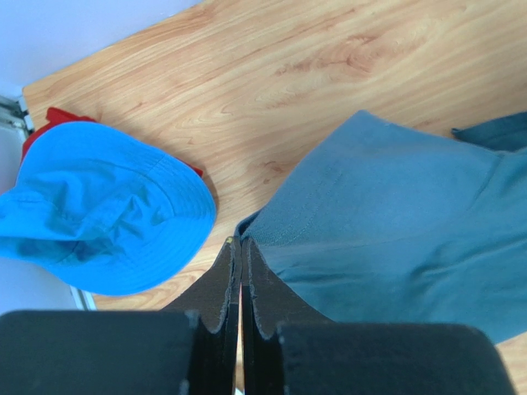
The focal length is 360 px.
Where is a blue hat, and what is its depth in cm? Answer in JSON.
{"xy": [105, 213], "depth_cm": 35.8}
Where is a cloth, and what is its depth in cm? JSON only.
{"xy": [418, 228], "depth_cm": 39.0}
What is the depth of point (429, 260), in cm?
39.7
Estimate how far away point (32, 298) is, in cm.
44.9
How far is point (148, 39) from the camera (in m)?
0.476
